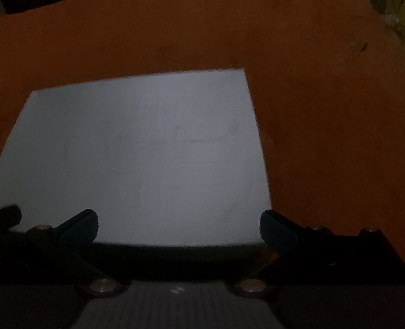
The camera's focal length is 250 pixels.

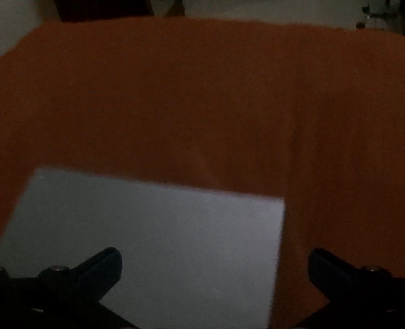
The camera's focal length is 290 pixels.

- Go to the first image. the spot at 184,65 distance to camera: 48.1 cm.
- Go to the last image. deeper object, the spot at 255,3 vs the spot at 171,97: The spot at 255,3.
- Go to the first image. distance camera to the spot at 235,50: 50.1 cm.
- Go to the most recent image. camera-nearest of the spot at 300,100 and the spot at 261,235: The spot at 261,235.
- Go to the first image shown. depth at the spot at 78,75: 48.9 cm.
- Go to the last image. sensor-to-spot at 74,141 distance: 54.9 cm.
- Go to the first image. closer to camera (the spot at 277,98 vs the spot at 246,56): The spot at 277,98.
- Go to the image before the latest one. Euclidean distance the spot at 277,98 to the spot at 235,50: 16.0 cm.
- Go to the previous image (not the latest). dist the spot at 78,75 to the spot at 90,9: 39.0 cm.
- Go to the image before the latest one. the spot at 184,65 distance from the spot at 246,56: 13.1 cm.
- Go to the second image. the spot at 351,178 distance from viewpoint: 40.4 cm.
